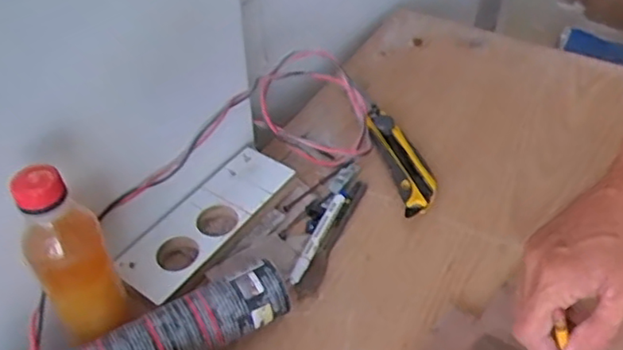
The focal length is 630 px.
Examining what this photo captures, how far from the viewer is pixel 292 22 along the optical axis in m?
0.77

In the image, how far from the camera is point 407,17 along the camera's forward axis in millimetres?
863

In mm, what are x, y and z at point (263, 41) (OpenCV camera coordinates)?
(-54, -151, 715)

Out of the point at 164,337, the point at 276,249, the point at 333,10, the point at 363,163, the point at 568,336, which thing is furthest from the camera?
the point at 333,10

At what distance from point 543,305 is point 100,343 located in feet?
0.99

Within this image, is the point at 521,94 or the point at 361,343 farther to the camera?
the point at 521,94

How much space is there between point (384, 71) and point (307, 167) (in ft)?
0.61

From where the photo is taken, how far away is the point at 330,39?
87.1 centimetres

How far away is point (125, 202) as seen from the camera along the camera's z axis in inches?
20.57

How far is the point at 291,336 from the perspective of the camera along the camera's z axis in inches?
19.86

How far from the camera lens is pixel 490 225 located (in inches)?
23.08

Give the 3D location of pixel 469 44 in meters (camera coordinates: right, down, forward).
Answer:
(0.201, -0.166, 0.804)

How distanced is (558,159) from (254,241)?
32.5 centimetres

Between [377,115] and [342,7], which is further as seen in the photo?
[342,7]

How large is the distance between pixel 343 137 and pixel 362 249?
15.1cm

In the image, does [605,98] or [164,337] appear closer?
[164,337]

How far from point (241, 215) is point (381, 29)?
0.38 metres

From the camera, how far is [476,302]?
1.727ft

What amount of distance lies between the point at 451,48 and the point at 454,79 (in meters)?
0.07

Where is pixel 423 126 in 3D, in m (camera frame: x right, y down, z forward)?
(0.122, -0.053, 0.690)

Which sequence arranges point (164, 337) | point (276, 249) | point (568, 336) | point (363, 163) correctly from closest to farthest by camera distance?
point (568, 336), point (164, 337), point (276, 249), point (363, 163)

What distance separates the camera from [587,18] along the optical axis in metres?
2.00

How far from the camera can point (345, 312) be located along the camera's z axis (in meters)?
0.52
